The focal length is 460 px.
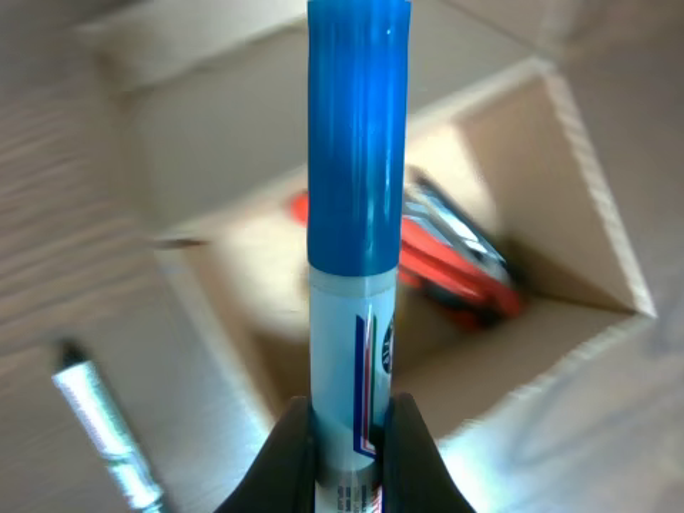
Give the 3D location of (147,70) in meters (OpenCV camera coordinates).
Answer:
(-0.117, -0.112, 0.275)

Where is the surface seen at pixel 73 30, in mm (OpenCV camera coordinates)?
(-157, -132, 267)

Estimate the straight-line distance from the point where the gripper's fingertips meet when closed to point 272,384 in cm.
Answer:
20.1

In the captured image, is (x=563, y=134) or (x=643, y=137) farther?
(x=643, y=137)

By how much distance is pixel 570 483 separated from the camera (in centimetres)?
33.6

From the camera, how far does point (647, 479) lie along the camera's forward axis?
0.348 metres

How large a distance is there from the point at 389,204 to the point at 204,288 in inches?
9.27

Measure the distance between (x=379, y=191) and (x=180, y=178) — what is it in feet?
0.548

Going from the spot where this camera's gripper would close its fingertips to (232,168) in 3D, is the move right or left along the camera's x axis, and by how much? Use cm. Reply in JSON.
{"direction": "left", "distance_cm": 4.8}

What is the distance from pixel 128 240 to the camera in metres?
0.277

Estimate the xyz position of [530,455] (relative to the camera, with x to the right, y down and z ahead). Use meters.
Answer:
(0.135, 0.142, 0.330)

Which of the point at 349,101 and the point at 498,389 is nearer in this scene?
the point at 349,101

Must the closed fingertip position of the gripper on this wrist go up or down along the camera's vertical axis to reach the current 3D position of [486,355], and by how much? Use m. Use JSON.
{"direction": "down", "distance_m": 0.024}

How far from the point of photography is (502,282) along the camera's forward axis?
0.982ft

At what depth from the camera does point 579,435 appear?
0.336m

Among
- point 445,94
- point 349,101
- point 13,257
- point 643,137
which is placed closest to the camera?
point 349,101

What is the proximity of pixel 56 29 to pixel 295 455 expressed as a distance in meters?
0.300

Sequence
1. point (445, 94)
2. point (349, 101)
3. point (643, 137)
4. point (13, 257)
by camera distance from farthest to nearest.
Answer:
point (643, 137) > point (13, 257) > point (445, 94) > point (349, 101)

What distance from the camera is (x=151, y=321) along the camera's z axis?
281 millimetres

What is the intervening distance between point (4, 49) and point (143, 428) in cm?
23.6

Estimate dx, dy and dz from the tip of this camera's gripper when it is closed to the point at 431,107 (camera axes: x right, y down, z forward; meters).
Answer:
(0.041, -0.101, 0.112)

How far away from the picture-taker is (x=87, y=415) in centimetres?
27.3

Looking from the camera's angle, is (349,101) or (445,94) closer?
(349,101)

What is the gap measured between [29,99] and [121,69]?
0.055 meters

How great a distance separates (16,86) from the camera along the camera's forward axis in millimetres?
263

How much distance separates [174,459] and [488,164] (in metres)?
0.271

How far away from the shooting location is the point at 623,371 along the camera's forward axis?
13.41 inches
